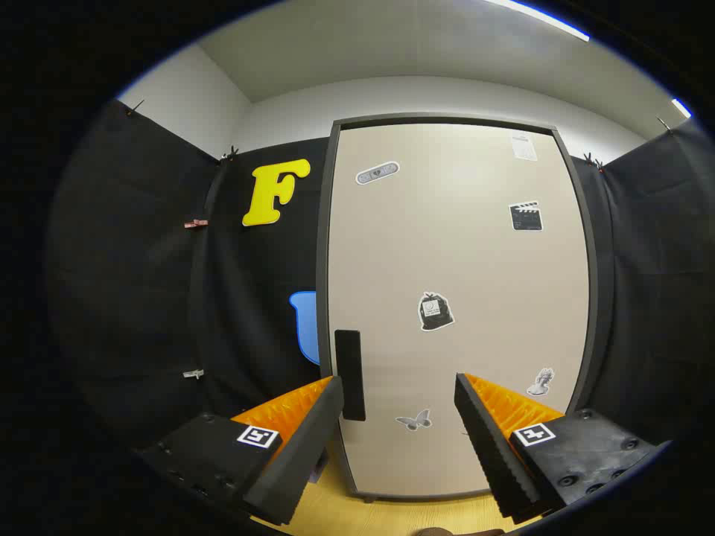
Give me the range from the camera to the dark vertical handle at pixel (349, 374). Reply in plain English.
That's 280 mm.

How far does the shoe cabinet at pixel (453, 246) sit from the dark vertical handle at pixel (349, 374)? Reply in plain English.
roughly 221 mm

please estimate depth for the surface at (337, 276)
Reply in plain English.
It's about 300 mm away.

How far from the camera would you say the shoe cabinet at pixel (453, 246) is? Reply in plain English.
Close to 263 mm.

